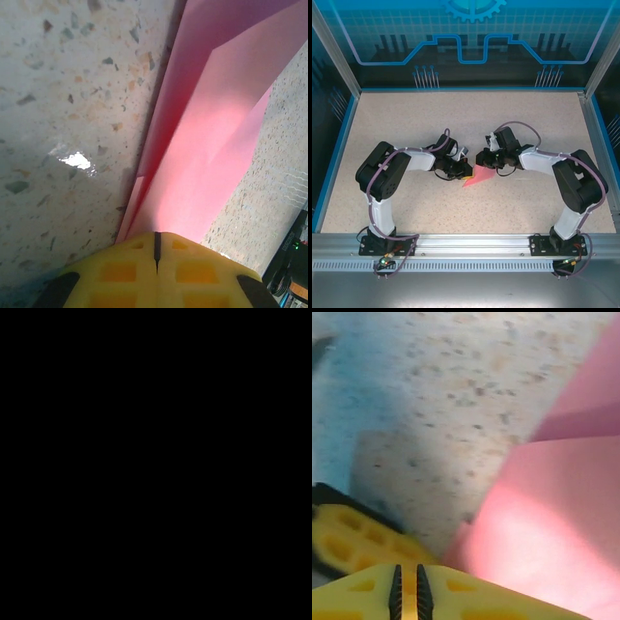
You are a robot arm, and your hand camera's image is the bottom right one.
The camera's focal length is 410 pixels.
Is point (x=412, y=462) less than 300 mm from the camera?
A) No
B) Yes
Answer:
B) Yes
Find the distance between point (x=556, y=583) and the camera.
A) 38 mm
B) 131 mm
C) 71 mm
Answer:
B) 131 mm
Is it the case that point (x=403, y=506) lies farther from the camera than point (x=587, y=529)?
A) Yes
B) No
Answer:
A) Yes
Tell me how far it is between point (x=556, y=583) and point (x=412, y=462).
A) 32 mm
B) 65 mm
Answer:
B) 65 mm
